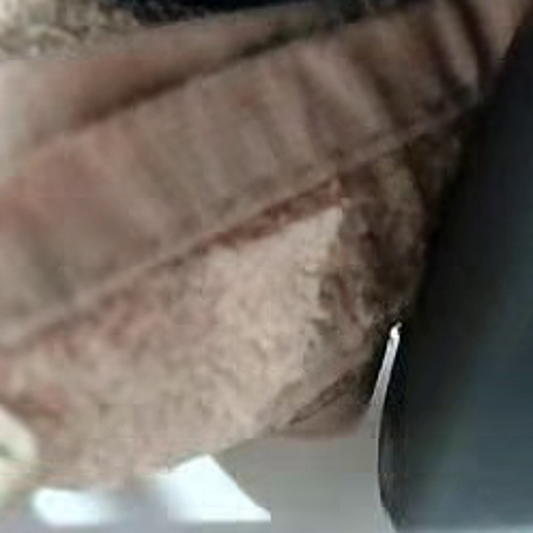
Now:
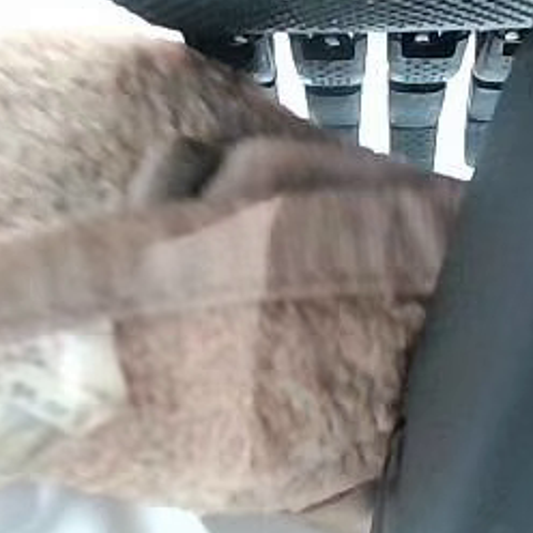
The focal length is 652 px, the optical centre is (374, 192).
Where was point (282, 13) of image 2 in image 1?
on the gripper
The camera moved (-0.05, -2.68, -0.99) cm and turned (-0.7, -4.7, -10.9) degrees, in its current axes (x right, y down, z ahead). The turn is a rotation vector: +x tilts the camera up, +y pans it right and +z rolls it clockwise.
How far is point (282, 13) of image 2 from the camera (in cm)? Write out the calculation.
Same point in image 1: it moves with the camera, so can't triangulate
Depth ≈ 8.1 cm
